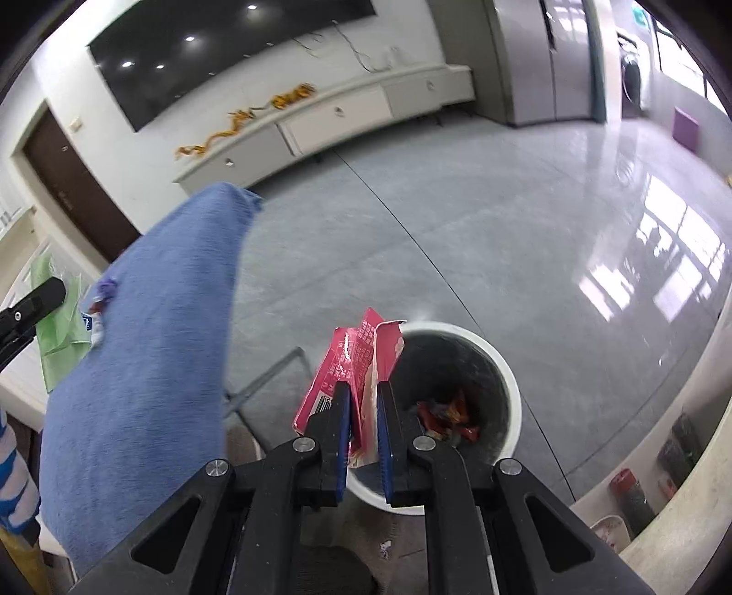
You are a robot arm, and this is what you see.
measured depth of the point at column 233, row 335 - 35.4 inches.
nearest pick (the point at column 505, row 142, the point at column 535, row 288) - The point at column 535, row 288.
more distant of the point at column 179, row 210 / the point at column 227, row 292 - The point at column 179, row 210.
